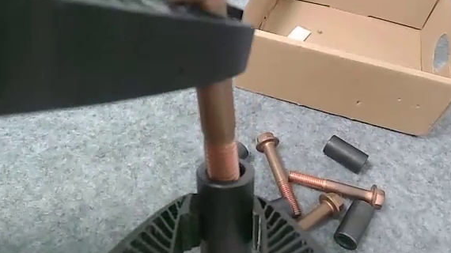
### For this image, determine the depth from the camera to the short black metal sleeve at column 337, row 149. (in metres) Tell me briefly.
Around 0.299 m.

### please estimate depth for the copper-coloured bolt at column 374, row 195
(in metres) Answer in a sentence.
I'd say 0.272 m.

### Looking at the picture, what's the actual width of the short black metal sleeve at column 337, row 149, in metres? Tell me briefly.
Around 0.018 m, I'd say.

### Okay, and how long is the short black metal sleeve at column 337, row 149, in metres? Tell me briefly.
Around 0.035 m long.

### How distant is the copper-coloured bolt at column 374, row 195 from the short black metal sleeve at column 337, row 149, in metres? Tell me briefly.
roughly 0.048 m

